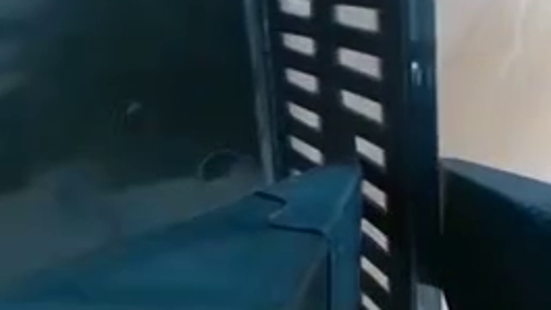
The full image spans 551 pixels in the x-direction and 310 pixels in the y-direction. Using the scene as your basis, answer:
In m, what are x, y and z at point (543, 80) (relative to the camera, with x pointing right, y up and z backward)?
(0.052, 0.014, -0.126)

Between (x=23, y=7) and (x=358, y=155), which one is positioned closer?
(x=358, y=155)

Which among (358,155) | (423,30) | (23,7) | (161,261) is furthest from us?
(23,7)

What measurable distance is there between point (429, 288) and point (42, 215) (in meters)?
0.089

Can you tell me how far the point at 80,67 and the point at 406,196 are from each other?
3.07 inches

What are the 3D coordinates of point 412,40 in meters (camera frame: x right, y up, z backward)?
(0.019, 0.016, -0.089)

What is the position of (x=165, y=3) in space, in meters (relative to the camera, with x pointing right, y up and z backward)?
(-0.022, 0.031, -0.137)

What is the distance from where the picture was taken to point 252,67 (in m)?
0.141

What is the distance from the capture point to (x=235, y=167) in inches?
5.79

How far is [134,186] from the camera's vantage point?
0.485 ft

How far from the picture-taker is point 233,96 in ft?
0.469

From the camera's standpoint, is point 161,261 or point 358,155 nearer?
point 161,261

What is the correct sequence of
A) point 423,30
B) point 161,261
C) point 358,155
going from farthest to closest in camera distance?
point 358,155 → point 423,30 → point 161,261

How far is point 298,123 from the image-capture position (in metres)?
0.134

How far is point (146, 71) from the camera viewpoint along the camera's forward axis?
0.141 m

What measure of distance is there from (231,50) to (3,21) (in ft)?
0.151

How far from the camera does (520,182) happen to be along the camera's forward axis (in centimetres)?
8.2

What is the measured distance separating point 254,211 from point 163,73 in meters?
0.072

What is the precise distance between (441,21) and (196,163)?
0.195ft

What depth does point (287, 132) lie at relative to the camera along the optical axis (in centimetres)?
14.0

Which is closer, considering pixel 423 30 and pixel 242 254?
pixel 242 254

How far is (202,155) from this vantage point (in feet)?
0.480
